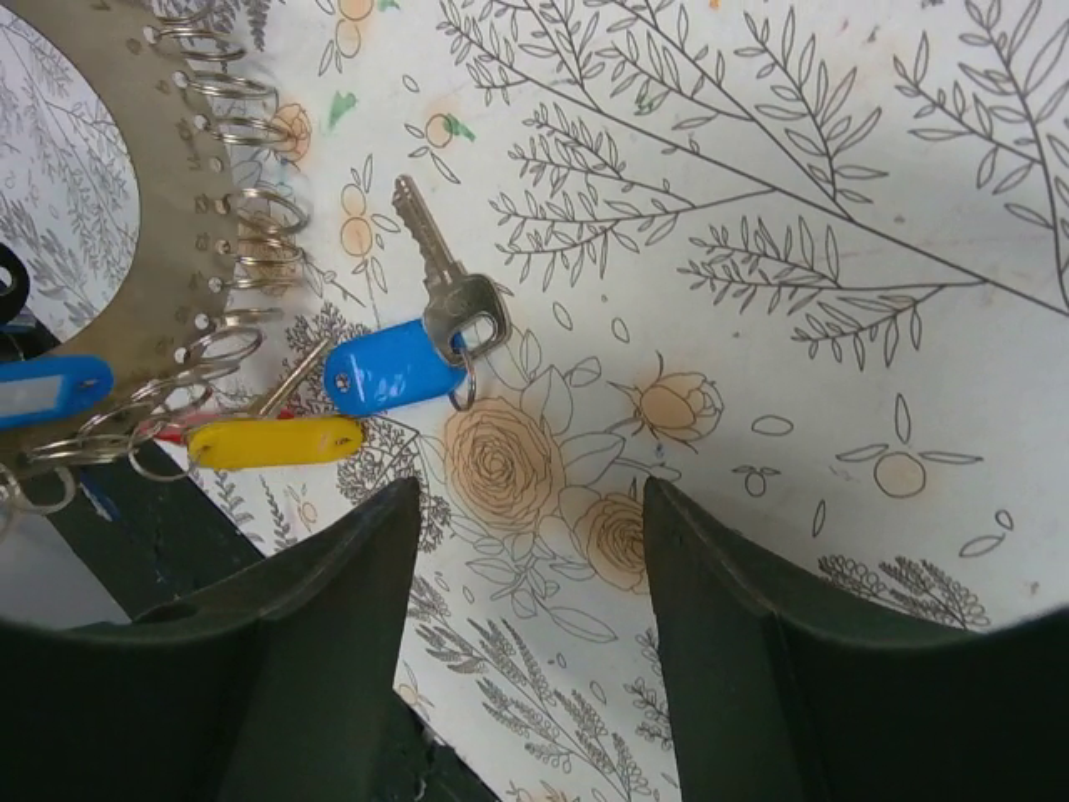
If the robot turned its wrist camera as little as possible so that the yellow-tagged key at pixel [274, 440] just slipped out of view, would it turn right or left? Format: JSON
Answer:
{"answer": "right"}
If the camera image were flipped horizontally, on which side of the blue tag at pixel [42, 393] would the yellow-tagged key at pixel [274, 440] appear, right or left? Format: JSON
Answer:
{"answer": "left"}
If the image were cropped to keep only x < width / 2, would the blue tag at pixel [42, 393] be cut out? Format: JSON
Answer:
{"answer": "no"}
